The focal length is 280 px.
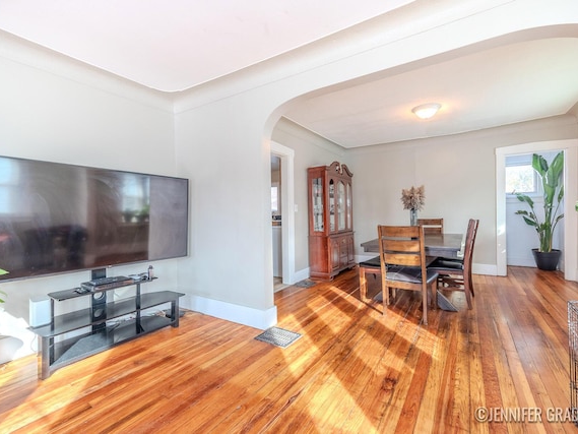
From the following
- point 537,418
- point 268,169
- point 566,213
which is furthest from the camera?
point 566,213

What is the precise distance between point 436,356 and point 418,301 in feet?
4.44

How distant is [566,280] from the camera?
4.09 m

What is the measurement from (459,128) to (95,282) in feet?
17.4

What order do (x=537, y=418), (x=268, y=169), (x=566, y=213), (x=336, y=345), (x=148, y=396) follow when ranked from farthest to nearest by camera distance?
(x=566, y=213), (x=268, y=169), (x=336, y=345), (x=148, y=396), (x=537, y=418)

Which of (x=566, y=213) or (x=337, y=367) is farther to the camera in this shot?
(x=566, y=213)

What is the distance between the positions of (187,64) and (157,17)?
0.60m

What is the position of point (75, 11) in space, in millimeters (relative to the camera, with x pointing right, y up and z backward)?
(-1336, 1290, -1810)

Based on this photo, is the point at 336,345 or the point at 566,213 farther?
the point at 566,213

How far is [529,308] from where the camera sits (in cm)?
303

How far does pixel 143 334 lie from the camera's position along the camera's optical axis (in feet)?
8.46

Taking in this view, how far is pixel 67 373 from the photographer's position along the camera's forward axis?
2055 mm

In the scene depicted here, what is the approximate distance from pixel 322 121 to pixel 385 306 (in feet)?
8.84

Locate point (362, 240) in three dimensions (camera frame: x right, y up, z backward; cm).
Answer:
(160, -50, -604)

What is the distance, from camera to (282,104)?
2.59 meters

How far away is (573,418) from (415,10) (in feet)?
8.33

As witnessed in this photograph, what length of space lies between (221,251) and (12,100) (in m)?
2.07

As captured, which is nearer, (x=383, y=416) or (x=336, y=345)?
(x=383, y=416)

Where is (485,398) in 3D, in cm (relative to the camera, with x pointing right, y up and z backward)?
(116, -108, -163)

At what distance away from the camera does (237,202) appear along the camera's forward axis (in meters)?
2.90

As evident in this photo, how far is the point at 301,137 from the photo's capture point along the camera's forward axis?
4682 mm

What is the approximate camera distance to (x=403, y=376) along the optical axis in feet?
6.17

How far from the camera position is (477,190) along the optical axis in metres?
4.81
